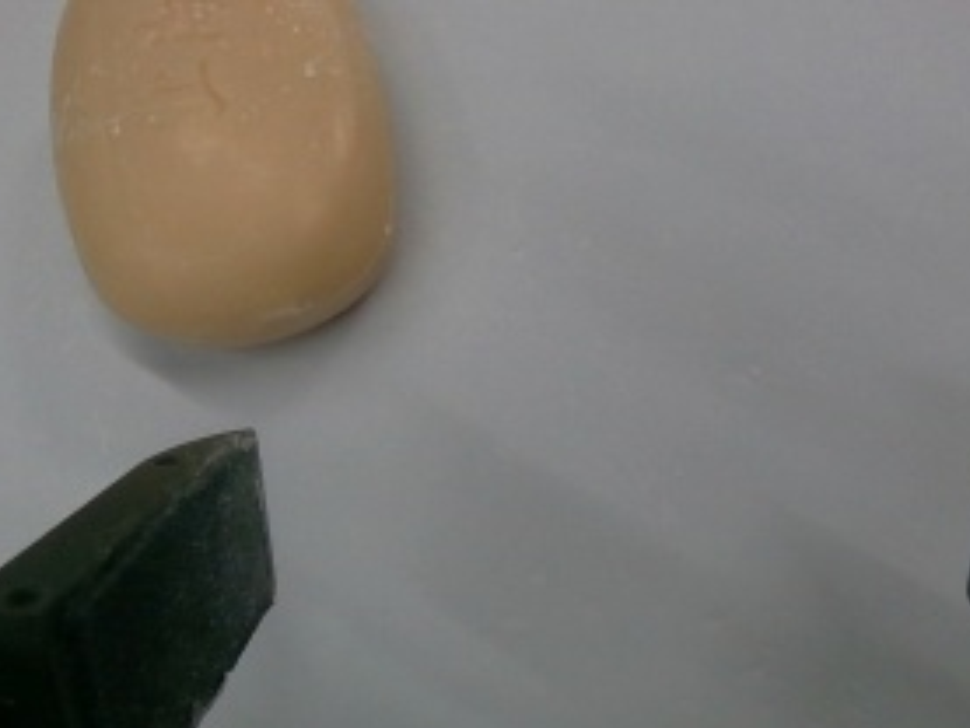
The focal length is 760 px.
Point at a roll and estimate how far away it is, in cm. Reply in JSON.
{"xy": [229, 166], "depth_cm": 11.9}
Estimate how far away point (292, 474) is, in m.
0.129
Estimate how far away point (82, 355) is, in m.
0.139
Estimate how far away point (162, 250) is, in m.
0.118
